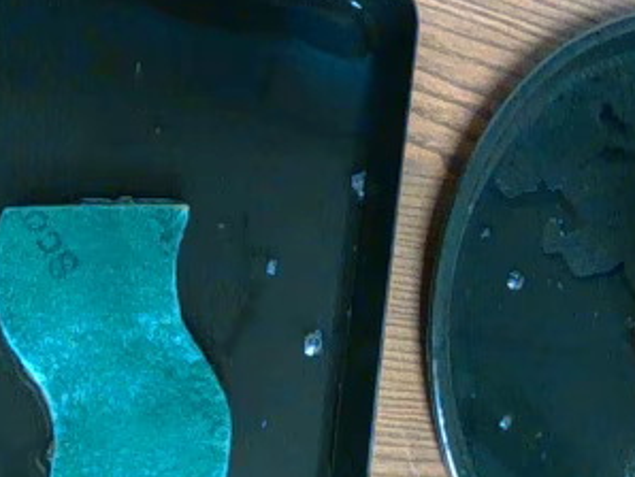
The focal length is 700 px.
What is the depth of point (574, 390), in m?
0.357
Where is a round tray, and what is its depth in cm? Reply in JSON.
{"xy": [614, 350], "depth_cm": 36.8}
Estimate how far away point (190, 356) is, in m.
0.289
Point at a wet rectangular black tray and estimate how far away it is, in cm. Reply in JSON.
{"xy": [154, 52], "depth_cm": 29.1}
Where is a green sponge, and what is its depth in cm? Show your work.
Pixel: (84, 256)
Edges: (26, 369), (189, 335)
Span in pixels = sqrt((189 - 26)**2 + (369 - 335)**2) = 167 px
Physical span ~ 6.3 cm
Depth = focal length * physical span / span in pixels = 700 * 6.3 / 167 = 26.4 cm
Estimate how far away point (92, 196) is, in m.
0.280
